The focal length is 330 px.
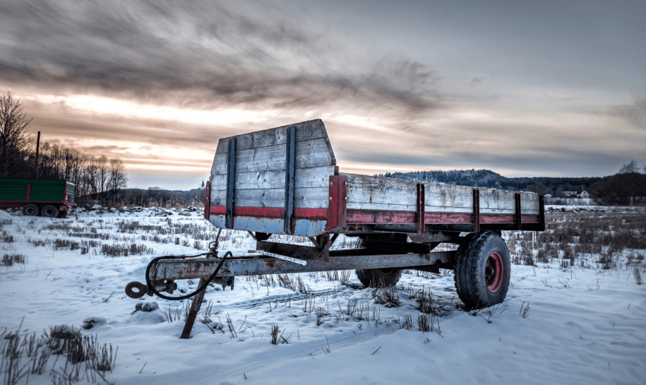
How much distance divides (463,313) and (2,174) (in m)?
37.2

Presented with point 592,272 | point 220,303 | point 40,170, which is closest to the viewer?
point 220,303

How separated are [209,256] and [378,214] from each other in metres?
1.77

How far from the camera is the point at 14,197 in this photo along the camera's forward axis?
2070 cm

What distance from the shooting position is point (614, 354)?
3.35m

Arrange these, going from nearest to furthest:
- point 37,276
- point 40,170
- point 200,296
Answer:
1. point 200,296
2. point 37,276
3. point 40,170

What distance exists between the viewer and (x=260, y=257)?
348 cm

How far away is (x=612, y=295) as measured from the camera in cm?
569

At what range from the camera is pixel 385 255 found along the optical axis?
13.5ft

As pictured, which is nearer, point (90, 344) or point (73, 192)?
point (90, 344)

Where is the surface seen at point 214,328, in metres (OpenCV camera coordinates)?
(-1.26, 1.58, 3.87)

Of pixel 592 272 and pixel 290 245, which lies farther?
pixel 592 272

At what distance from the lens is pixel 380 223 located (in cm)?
340

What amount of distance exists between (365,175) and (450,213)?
1.72m

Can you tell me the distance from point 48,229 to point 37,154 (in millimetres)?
23506

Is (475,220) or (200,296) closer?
(200,296)

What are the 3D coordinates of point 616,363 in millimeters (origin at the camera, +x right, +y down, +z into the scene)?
(2784, 1621, 3162)

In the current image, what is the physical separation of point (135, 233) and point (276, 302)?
11.1m

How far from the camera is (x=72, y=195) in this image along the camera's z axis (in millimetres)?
22812

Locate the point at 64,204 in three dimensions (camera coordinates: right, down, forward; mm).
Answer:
(-16616, 791, 21406)

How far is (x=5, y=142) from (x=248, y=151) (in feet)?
121

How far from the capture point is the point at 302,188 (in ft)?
10.6

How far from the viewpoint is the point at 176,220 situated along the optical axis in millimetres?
20500
